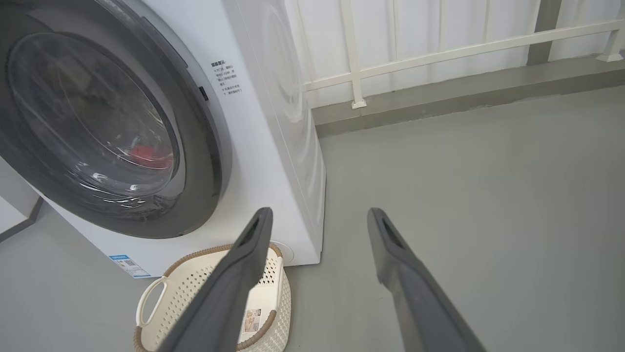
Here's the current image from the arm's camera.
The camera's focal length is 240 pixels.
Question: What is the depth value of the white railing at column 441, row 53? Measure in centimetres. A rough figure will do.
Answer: 103 cm

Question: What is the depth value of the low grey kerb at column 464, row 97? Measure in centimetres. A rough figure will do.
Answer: 101 cm

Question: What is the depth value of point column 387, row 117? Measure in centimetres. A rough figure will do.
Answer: 110 cm

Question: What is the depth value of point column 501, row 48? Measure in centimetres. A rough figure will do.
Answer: 100 cm

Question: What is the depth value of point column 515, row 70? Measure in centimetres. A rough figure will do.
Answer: 107 cm

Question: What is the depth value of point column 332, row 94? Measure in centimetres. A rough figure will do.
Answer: 121 cm

